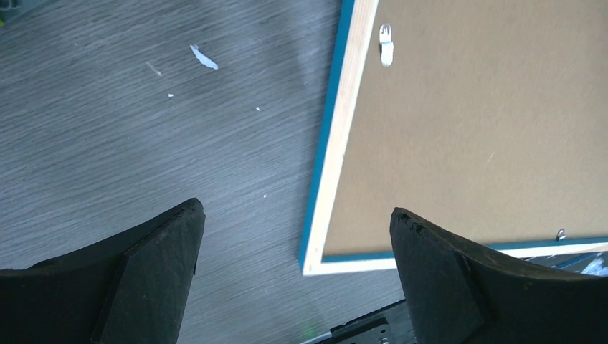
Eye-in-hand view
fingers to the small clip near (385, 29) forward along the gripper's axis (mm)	116
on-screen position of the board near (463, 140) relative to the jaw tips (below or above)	above
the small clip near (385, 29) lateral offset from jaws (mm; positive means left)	-56
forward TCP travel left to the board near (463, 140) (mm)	104
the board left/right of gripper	right
